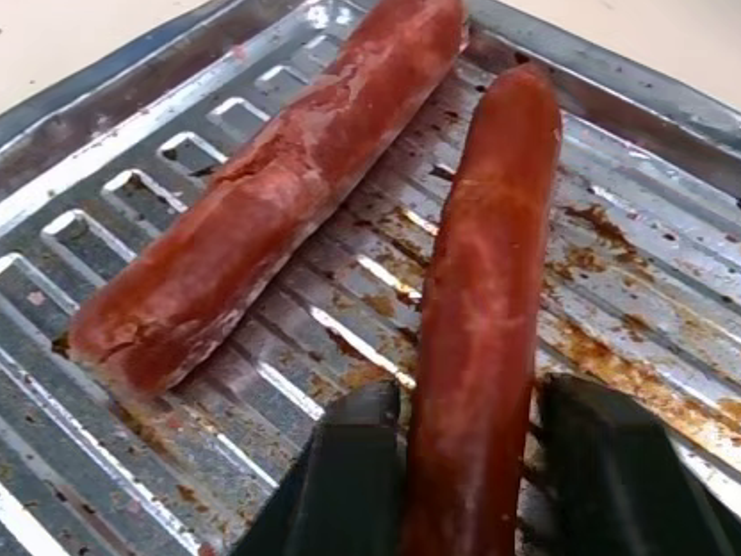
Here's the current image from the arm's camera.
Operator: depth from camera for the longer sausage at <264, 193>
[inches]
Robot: It's 4.2 inches away.
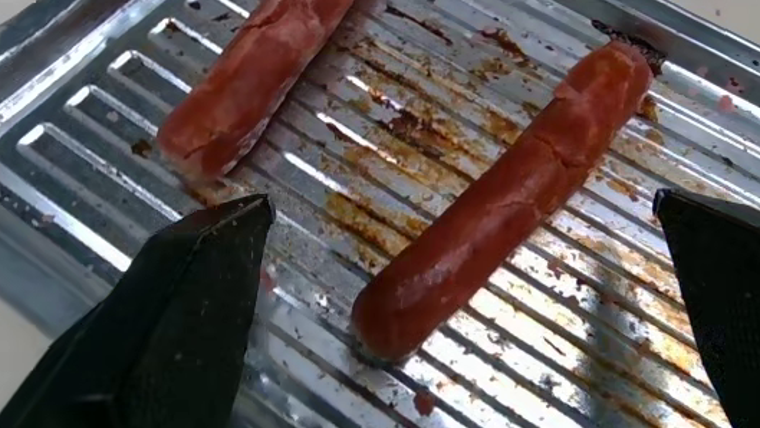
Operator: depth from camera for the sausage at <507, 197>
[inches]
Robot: It's 4.5 inches away.
